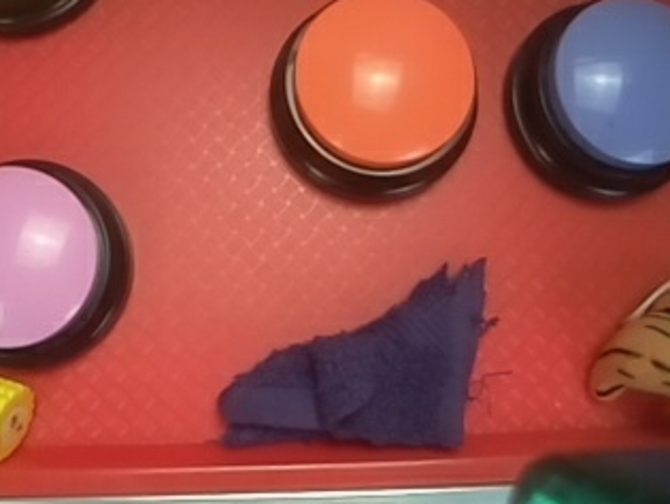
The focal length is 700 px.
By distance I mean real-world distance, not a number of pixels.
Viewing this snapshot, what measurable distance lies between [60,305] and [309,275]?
104mm

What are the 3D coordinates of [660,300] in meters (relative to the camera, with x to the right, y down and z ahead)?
(0.141, 0.021, 0.314)

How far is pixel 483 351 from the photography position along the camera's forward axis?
0.305 meters

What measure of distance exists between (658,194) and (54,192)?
26.0cm

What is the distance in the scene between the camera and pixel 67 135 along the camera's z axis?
300 millimetres

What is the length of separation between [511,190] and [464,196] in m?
0.021

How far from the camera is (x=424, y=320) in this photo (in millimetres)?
294

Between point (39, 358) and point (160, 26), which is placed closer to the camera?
point (39, 358)

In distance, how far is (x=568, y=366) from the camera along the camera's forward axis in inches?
12.16

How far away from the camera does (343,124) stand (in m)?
0.278

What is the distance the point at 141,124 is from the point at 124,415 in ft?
0.414

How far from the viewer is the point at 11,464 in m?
0.265

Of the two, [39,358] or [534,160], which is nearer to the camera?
[39,358]

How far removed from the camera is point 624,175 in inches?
11.75

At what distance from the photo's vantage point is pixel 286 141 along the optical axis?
11.77 inches

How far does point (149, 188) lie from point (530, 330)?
0.575 ft

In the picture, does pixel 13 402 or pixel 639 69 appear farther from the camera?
pixel 639 69

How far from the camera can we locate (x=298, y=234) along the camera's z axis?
11.97 inches

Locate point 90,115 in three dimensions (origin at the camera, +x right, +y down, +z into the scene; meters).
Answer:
(-0.106, -0.060, 0.302)

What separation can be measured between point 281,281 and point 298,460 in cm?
7.5

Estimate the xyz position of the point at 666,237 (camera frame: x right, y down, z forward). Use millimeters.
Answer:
(148, -7, 324)
